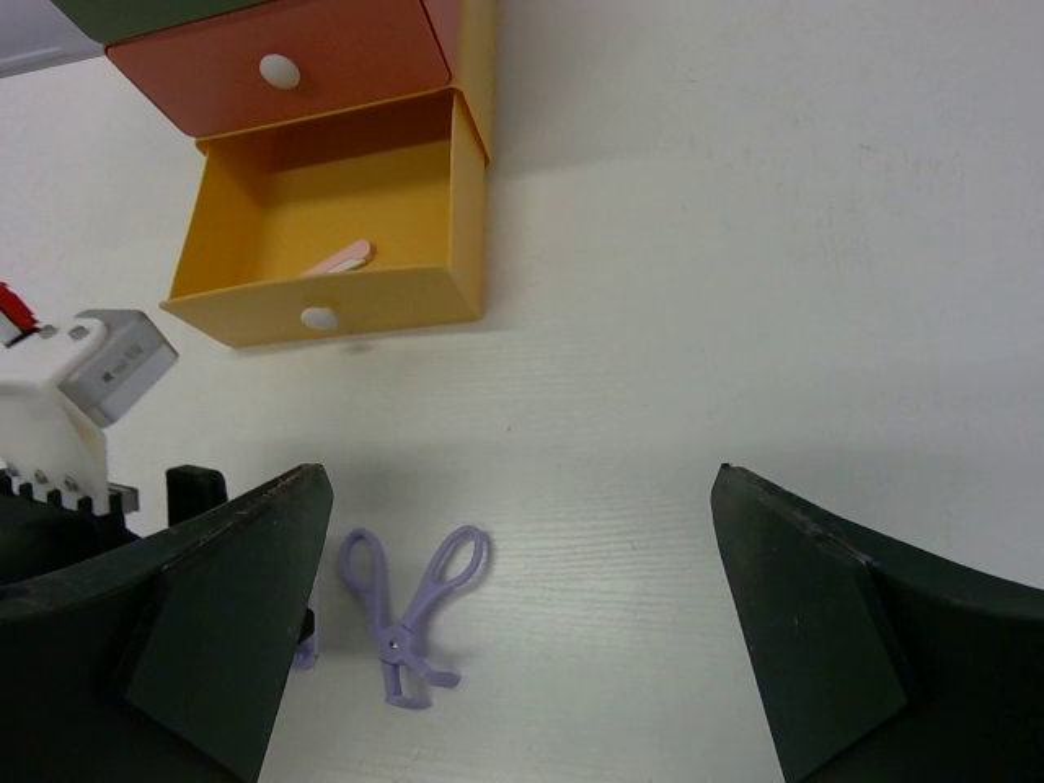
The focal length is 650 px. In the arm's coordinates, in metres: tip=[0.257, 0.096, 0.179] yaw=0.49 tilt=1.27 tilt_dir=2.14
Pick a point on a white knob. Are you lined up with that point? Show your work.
White knob: pixel (278, 69)
Spot straight below the gripper: (614, 575)
Error right in the image ~ -0.159 m
Error up in the image ~ 0.266 m
Image right, in the arm's axes = (cos(yaw), sin(yaw)) = (cos(0.49), sin(0.49)) = (0.882, 0.471)
Image up, in the arm's axes = (-sin(yaw), cos(yaw)) = (-0.471, 0.882)
Move = error right * image right + error up * image up = -0.159 * (0.882, 0.471) + 0.266 * (-0.471, 0.882) = (-0.266, 0.160) m
New position = tip + move = (0.257, 0.096) + (-0.266, 0.160) = (-0.009, 0.256) m
Distance to move = sqrt((-0.266)**2 + 0.160**2) = 0.310 m
Lined up (within 0.02 m)? 0.310 >= 0.02, so no
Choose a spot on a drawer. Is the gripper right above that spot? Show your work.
Drawer: pixel (389, 175)
Spot straight below the gripper: (614, 575)
Error right in the image ~ -0.144 m
Error up in the image ~ 0.281 m
Image right, in the arm's axes = (cos(yaw), sin(yaw)) = (cos(0.49), sin(0.49)) = (0.882, 0.471)
Image up, in the arm's axes = (-sin(yaw), cos(yaw)) = (-0.471, 0.882)
Move = error right * image right + error up * image up = -0.144 * (0.882, 0.471) + 0.281 * (-0.471, 0.882) = (-0.259, 0.180) m
New position = tip + move = (0.257, 0.096) + (-0.259, 0.180) = (-0.002, 0.276) m
Distance to move = sqrt((-0.259)**2 + 0.180**2) = 0.315 m
Lined up (within 0.02 m)? 0.315 >= 0.02, so no
